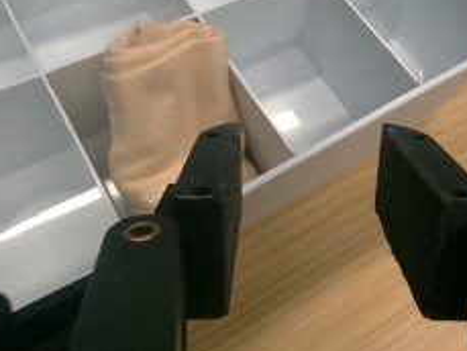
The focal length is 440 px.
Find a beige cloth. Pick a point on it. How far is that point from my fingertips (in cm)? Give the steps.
Where the fingertips would meet: pixel (307, 164), depth ≈ 11.4 cm
Beige cloth: pixel (166, 78), depth ≈ 15.8 cm
Forward = object depth - fingertip depth = 15.8 - 11.4 = 4.4 cm
Right of the fingertips ≈ -4.6 cm
Down from the fingertips ≈ -2.8 cm
Total distance = sqrt(forward^2 + right^2 + down^2) = sqrt(4.4^2 + (-4.6)^2 + (-2.8)^2) = 7.0 cm
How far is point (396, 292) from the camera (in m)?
0.19
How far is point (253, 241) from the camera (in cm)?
19.6
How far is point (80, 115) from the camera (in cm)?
18.3
